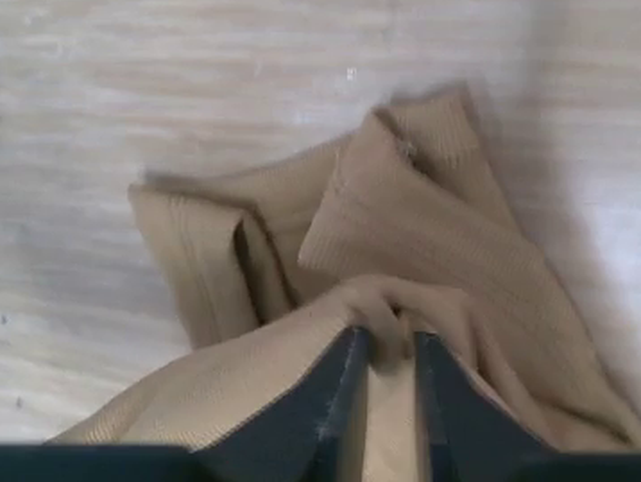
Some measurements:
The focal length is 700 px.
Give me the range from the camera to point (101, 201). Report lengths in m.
about 0.302 meters
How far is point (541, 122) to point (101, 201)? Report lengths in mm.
about 185 millimeters
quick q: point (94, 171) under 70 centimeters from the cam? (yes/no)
yes
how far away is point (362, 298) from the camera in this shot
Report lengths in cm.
about 17.7 centimeters
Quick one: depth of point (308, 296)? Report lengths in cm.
about 27.0 centimeters
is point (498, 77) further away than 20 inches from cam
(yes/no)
no
